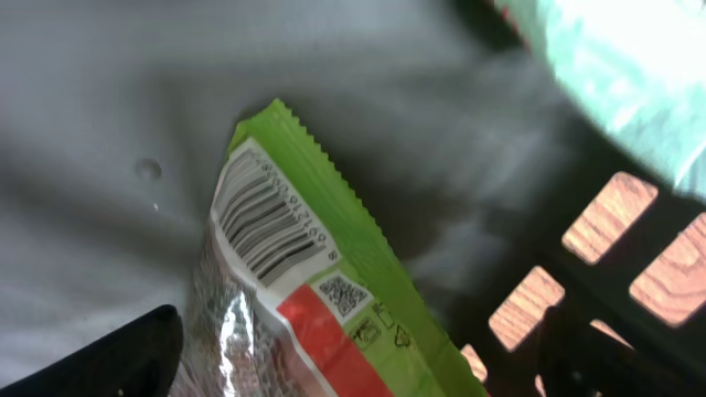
Distance of the point at (551, 129) from the lens? A rough figure will do. Reply in plain English.
=> Roughly 113 mm.
How far is the point at (290, 215) from the point at (371, 149)? A rough figure will do. Reply in plain English.
=> Approximately 38 mm.
How far off is the point at (20, 244) from whoever took this picture? A rough figure will do. Reply in plain English.
=> About 103 mm.
